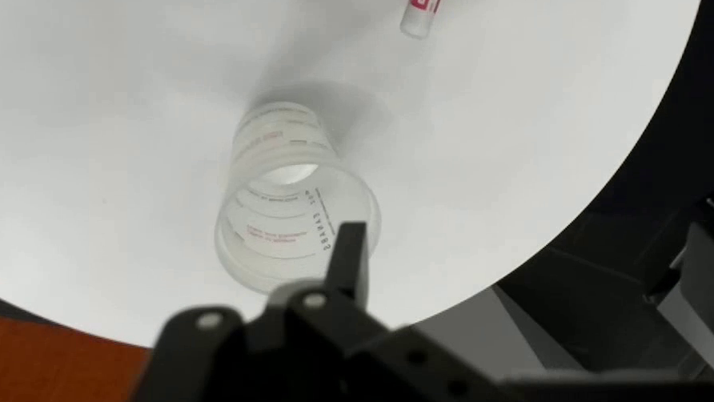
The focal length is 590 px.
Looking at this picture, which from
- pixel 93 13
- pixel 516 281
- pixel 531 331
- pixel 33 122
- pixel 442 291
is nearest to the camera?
pixel 93 13

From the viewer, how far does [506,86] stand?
1.424 feet

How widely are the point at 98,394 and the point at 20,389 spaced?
16.0 centimetres

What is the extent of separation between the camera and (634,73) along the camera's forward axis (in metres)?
0.452

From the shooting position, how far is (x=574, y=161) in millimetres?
488

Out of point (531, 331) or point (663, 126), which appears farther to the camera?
point (531, 331)

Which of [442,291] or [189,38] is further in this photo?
[442,291]

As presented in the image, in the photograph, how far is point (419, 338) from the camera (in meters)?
0.097

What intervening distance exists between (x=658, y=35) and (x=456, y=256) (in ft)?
0.807

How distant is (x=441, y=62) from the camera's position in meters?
0.411

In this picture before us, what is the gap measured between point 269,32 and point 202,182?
118 millimetres

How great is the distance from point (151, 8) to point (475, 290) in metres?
0.358

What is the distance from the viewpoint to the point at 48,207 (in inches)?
16.13

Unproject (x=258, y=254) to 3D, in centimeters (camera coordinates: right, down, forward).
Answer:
(-5.8, 3.2, 36.3)

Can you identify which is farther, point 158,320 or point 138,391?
point 158,320

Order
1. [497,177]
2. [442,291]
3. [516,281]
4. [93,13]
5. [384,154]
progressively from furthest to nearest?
[516,281] > [442,291] > [497,177] > [384,154] > [93,13]

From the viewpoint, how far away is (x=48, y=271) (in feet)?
1.433

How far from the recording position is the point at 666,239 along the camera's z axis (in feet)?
5.211

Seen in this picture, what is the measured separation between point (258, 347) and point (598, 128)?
17.01 inches

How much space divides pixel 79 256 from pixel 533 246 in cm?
36.7

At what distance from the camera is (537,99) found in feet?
1.465

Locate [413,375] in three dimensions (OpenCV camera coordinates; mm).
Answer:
(9, 26, 88)

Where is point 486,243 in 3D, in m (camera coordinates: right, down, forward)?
(0.116, 0.038, 0.516)
